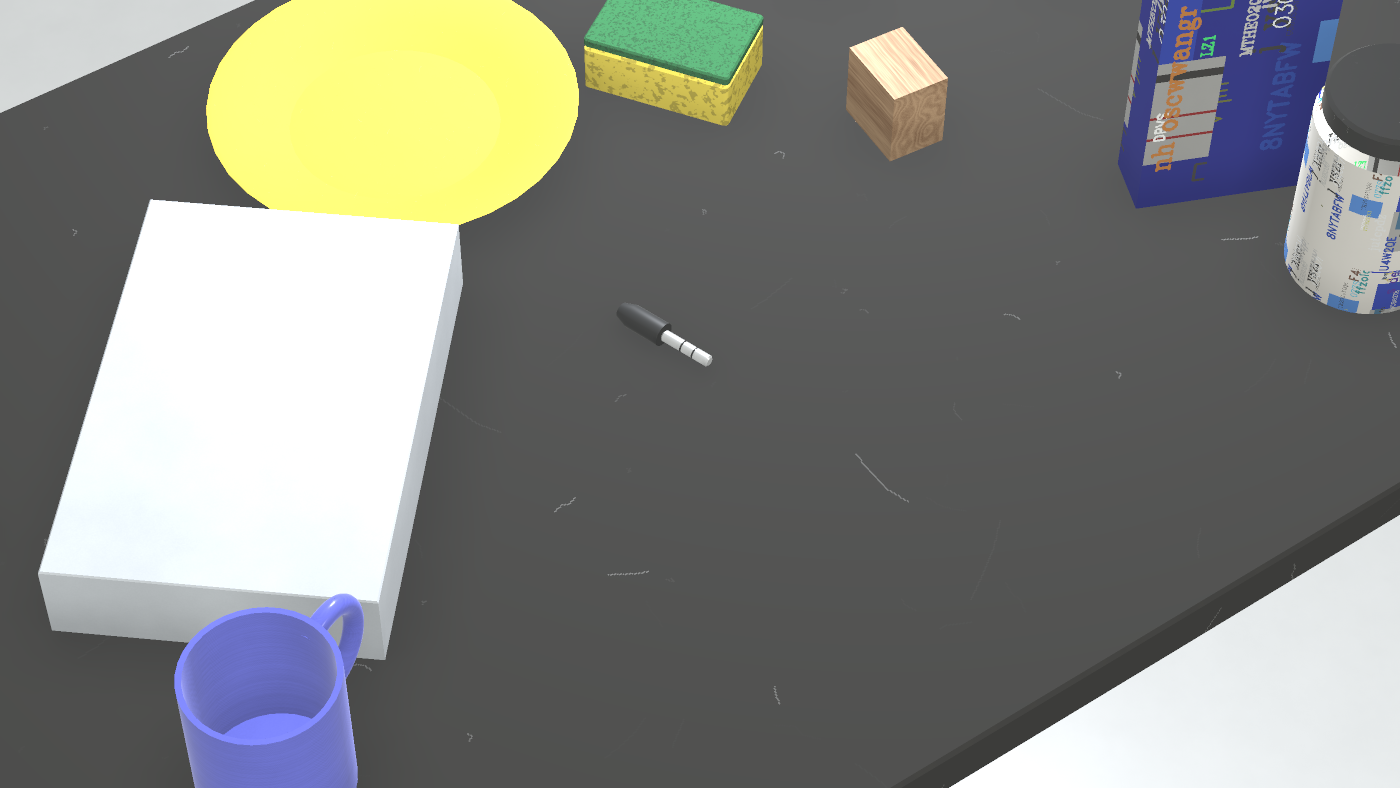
what is distance of pixel (489, 782) to the camera
Report lengths in meters. No need to be exact. Leave out the unit. 1.5
Find the depth of the sponge at (675, 55). Report lengths in meters. No need to be exact. Leave out the unit. 1.7
How far back from the lens is the box at (256, 422), in meters? No need to be exact. Leave out the unit. 1.6
Would the block at (896, 93) be more than 1.3 m from the camera in this shot? (yes/no) Yes
The plate at (393, 107) — depth, in meters? No need to be exact. Leave out the unit. 1.8
Depth of pixel (1249, 78) from the viewer, in meters? No need to be exact. Leave out the unit. 1.7
How far is the box at (256, 422) located from the plate at (393, 107), in meters? No need to be exact. Leave out the unit. 0.3
Looking at this photo, what's the depth of pixel (407, 293), in meters? No need to be exact. Leave out the unit. 1.6
